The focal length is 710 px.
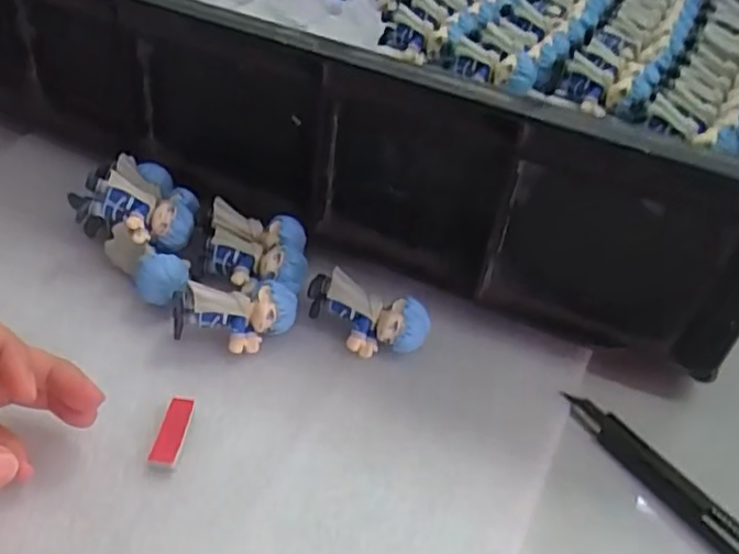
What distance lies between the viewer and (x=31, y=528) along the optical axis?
0.27 meters

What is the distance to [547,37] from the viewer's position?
520 mm

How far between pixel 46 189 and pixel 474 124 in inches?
10.93

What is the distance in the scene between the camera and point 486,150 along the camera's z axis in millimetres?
353

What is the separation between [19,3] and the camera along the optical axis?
43.6 cm

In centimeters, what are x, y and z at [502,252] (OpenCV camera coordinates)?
(6.9, -1.3, 38.6)

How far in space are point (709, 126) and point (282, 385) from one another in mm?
291

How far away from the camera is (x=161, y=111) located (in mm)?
433

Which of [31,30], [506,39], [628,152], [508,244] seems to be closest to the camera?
[628,152]

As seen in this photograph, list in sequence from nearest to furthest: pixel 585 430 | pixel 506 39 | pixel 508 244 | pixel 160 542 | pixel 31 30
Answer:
pixel 160 542
pixel 585 430
pixel 508 244
pixel 31 30
pixel 506 39

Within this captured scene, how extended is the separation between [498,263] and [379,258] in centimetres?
6.8

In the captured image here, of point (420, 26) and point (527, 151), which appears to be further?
point (420, 26)

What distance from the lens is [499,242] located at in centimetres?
37.9

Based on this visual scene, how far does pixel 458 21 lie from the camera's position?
1.773ft

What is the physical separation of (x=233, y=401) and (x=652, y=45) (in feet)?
1.28

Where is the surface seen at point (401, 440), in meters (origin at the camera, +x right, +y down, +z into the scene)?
(0.014, 0.075, 0.327)

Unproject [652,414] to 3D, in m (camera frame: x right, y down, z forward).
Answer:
(0.140, 0.069, 0.366)

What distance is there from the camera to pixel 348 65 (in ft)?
1.15

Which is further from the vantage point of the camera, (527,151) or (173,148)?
(173,148)

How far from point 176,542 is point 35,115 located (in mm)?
355

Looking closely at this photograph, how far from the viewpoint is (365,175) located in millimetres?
400

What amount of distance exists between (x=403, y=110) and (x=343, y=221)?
83mm

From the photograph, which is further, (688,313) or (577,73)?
(577,73)
